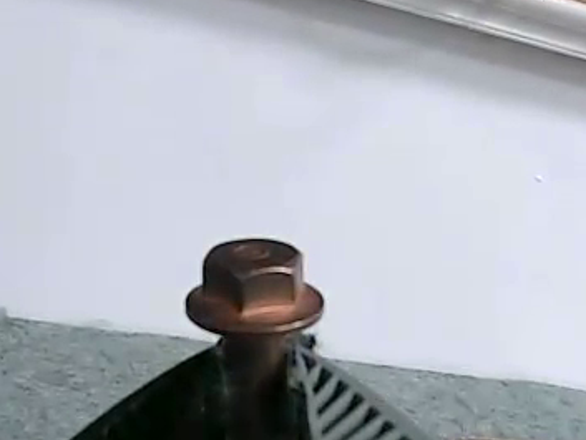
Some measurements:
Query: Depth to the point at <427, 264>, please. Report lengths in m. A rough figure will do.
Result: Somewhere near 0.53 m.
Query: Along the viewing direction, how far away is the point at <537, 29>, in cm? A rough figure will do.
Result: 45 cm.
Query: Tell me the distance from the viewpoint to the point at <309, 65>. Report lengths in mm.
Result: Around 458 mm.
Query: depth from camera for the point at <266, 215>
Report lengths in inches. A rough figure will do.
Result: Depth: 19 in.
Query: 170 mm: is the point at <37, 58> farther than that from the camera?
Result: Yes
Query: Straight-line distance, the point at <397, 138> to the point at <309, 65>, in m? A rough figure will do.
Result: Best guess: 0.08 m.
